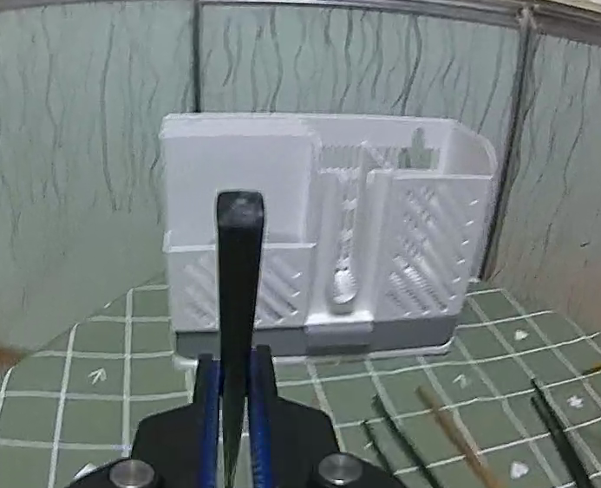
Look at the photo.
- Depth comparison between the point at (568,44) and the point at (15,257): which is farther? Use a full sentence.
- Between the point at (568,44) and the point at (15,257), the more distant from the lens is the point at (15,257).
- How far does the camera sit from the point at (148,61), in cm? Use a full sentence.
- Relative to the camera, the point at (148,61) sits at a depth of 67.4 centimetres.
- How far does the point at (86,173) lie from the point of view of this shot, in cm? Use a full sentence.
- The point at (86,173) is at a depth of 74.7 centimetres.
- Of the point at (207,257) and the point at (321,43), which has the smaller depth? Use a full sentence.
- When the point at (207,257) and the point at (321,43) are compared by distance to the camera, the closer is the point at (207,257).
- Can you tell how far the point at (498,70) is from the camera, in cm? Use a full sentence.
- The camera is separated from the point at (498,70) by 68.3 centimetres.
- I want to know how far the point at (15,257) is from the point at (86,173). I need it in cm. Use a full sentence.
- A straight line from the point at (15,257) to the point at (86,173) would be 22.0 centimetres long.
